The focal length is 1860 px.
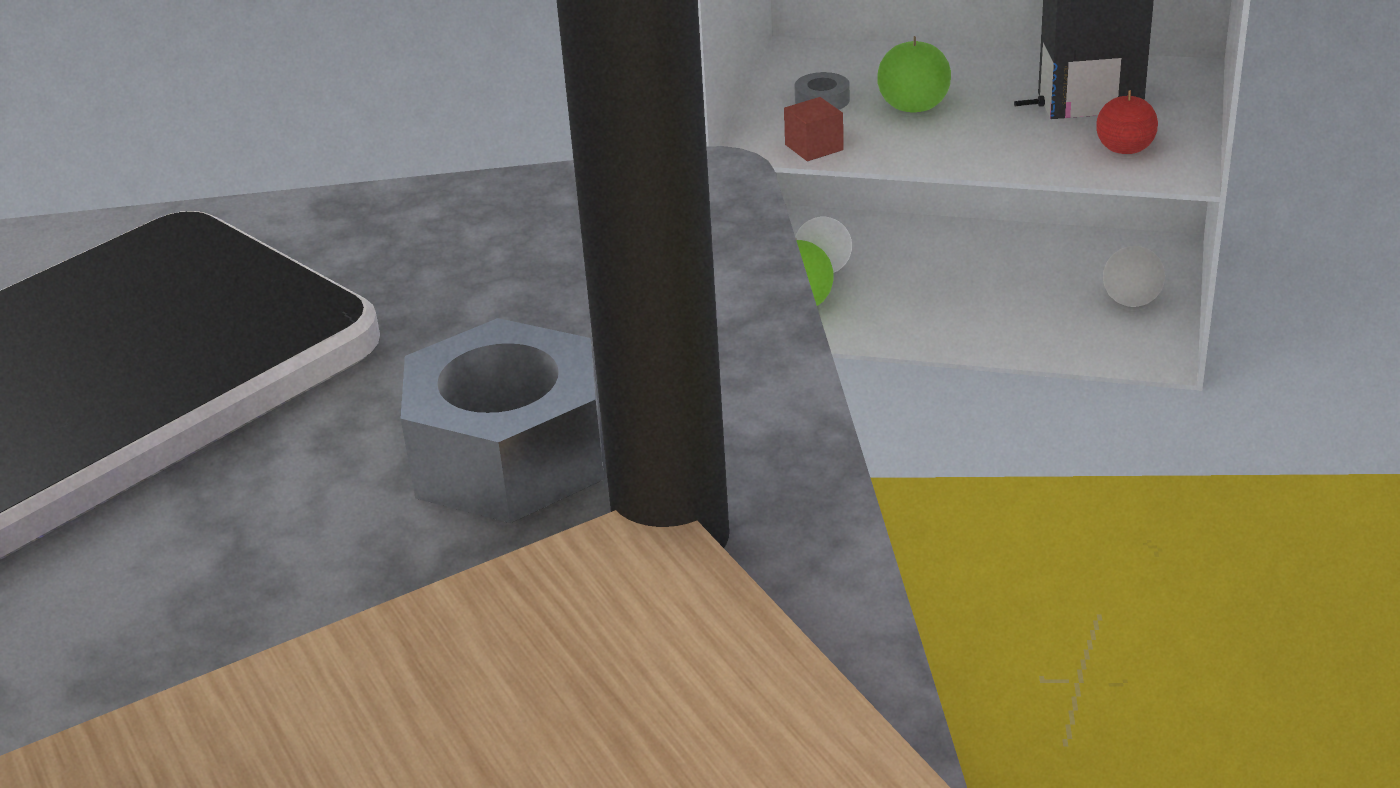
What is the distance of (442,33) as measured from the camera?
276.7 centimetres

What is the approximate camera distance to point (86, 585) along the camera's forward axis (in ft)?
0.985

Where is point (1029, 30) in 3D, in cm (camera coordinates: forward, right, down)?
(207.3, 36.8, -40.6)

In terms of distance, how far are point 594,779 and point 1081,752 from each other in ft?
0.224

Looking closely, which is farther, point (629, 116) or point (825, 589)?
point (825, 589)

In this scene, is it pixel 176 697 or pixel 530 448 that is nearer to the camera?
pixel 176 697

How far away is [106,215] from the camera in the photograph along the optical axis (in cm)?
40.2

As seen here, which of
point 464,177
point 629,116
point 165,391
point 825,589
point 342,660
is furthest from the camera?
point 464,177

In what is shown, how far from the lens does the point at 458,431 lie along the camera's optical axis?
0.300 metres

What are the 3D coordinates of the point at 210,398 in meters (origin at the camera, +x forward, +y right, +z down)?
(0.327, -0.086, 0.001)

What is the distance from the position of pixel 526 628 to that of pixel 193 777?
0.051m

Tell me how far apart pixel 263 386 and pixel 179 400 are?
0.048 ft

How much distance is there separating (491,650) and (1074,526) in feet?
0.317

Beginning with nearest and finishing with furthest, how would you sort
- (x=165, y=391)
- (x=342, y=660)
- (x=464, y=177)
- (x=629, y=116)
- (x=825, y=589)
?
1. (x=629, y=116)
2. (x=342, y=660)
3. (x=825, y=589)
4. (x=165, y=391)
5. (x=464, y=177)

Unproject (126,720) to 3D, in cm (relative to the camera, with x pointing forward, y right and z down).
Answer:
(26.1, -8.1, 4.6)

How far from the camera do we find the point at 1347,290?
2.064 m

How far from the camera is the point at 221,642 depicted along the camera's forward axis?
28.7cm

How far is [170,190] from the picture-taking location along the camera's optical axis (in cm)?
240.9

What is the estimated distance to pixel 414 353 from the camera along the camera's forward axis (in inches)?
12.58

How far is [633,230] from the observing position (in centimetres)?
25.9

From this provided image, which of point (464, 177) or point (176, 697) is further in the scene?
point (464, 177)

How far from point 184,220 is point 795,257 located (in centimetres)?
12.5

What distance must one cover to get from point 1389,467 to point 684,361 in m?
1.674
